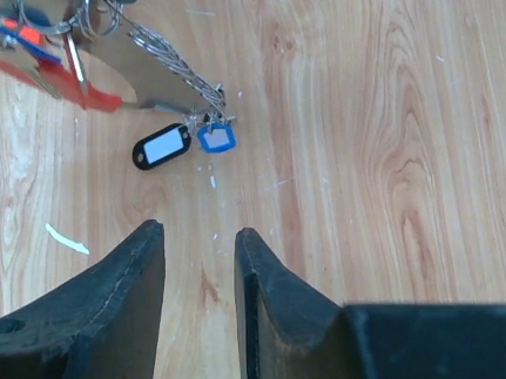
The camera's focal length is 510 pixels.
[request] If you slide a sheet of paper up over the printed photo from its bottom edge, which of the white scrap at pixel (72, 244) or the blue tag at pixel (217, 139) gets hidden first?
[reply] the white scrap
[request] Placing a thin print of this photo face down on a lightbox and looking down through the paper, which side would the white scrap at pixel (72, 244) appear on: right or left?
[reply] right
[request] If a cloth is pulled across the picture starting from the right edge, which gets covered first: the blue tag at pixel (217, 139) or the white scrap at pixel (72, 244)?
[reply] the blue tag
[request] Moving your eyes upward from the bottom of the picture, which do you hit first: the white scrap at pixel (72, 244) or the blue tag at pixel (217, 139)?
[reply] the white scrap
